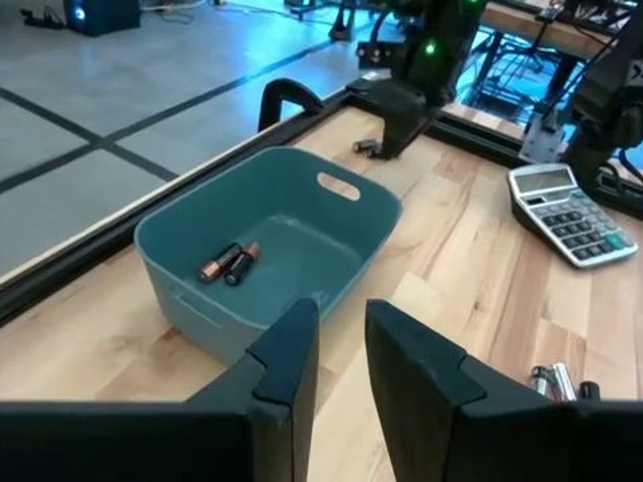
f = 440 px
Prompt: Between the spot at pixel (39, 164) and the spot at pixel (344, 50), how far is it? I need it in m. Reply in plain English.
Response: From the spot at pixel (344, 50) to the spot at pixel (39, 164) it is 2.75 metres.

Prompt: I'm trying to figure out if the spot at pixel (423, 379) or the spot at pixel (6, 351) is closer to the camera. Which? Reply in plain English.
Response: Looking at the spot at pixel (423, 379) and the spot at pixel (6, 351), what sits nearer the lens is the spot at pixel (423, 379).

Prompt: Which sits closer to the camera, the spot at pixel (31, 174) or the spot at pixel (344, 50), in this frame? Reply in plain English.
Response: The spot at pixel (31, 174) and the spot at pixel (344, 50) differ in depth, and the closer of them is the spot at pixel (31, 174).

Prompt: Camera-to-spot at pixel (83, 113) range? I need it in m. Reply in plain English.
Response: The spot at pixel (83, 113) appears at a camera distance of 2.27 metres.

Prompt: In the actual world, the spot at pixel (122, 129) is how far from the spot at pixel (423, 379)? I need it in m. Reply in plain English.
Response: The spot at pixel (122, 129) and the spot at pixel (423, 379) are 2.46 metres apart.

Prompt: How far from the camera would you say the spot at pixel (122, 129) is? I need it in m. Reply in plain English.
Response: The spot at pixel (122, 129) appears at a camera distance of 2.21 metres.

